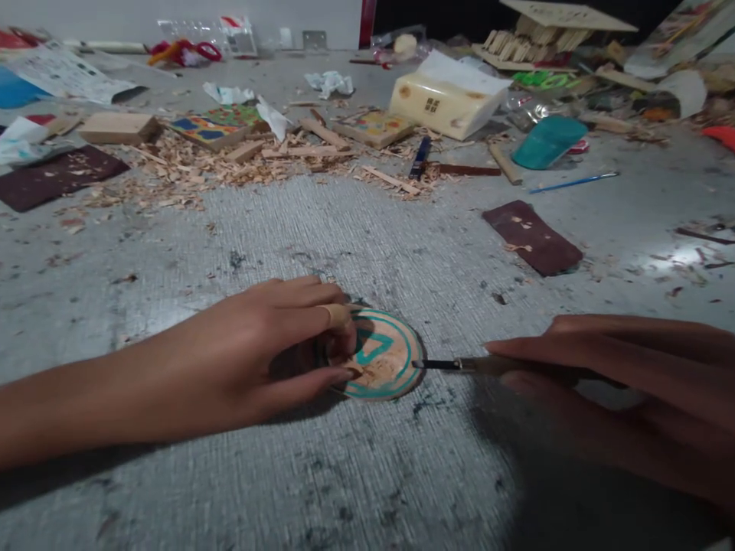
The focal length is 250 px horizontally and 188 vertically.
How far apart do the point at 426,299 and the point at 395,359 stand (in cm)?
7.5

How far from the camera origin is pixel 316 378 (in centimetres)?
14.3

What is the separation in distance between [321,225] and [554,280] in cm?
24.3

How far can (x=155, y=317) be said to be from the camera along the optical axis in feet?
0.617

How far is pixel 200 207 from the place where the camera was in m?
0.253

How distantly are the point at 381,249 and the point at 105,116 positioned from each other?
0.408 metres

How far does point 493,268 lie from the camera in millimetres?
252

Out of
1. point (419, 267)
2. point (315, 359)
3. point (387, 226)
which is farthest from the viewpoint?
point (387, 226)

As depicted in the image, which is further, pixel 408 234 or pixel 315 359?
pixel 408 234

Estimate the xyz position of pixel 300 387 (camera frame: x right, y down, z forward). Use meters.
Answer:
(-0.037, 0.081, 0.135)

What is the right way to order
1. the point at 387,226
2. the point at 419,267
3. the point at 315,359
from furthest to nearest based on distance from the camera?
the point at 387,226, the point at 419,267, the point at 315,359

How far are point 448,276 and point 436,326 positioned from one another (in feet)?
0.216

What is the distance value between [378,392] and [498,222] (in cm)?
25.9

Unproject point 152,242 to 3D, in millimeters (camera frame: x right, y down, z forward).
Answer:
(-206, -43, 225)

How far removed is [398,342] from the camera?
185 mm

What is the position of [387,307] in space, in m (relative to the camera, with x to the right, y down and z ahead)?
(0.017, 0.036, 0.216)

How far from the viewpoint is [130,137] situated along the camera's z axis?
0.284 m

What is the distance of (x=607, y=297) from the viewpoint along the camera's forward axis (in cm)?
25.1

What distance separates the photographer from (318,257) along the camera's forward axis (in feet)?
0.774

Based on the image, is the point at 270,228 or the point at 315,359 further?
the point at 270,228

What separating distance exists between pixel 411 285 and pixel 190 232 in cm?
22.7

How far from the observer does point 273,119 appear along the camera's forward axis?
309mm
